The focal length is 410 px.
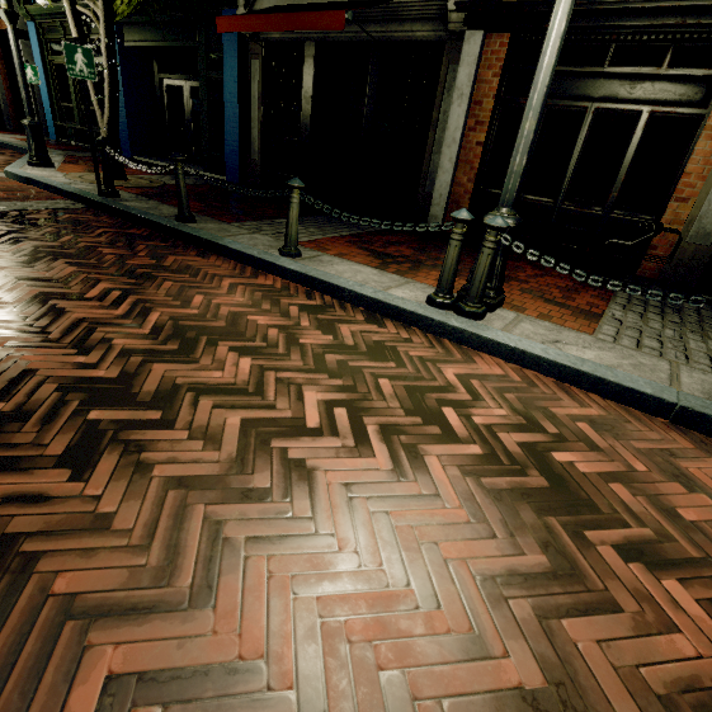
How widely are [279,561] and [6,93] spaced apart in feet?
79.9

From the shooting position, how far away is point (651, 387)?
289 cm

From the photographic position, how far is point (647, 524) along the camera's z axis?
193 cm

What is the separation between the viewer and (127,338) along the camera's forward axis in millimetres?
2872

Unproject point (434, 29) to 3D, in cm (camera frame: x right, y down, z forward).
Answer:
(134, -558, 705)

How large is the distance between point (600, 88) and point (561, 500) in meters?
6.83

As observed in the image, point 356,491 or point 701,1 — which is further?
point 701,1

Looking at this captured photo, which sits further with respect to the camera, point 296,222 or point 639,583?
point 296,222

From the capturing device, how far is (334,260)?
16.1 feet

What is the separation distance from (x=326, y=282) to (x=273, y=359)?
1.53m

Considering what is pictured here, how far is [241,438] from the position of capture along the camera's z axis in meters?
2.09

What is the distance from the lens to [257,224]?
624 centimetres

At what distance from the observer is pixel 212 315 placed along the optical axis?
340cm

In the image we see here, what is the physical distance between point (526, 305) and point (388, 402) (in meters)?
2.55

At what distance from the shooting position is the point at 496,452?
7.43 ft

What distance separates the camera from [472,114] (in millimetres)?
7086

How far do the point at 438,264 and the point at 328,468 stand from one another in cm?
414

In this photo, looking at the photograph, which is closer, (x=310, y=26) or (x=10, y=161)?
(x=310, y=26)

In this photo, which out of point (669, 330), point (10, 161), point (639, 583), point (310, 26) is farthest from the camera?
point (10, 161)

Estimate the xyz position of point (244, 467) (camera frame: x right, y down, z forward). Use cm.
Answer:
(-53, 53, 191)

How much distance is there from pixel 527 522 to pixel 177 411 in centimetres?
186

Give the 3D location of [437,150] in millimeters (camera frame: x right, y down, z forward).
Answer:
(1531, -3885, 7764)

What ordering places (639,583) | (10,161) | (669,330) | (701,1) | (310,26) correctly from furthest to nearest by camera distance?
1. (10,161)
2. (310,26)
3. (701,1)
4. (669,330)
5. (639,583)
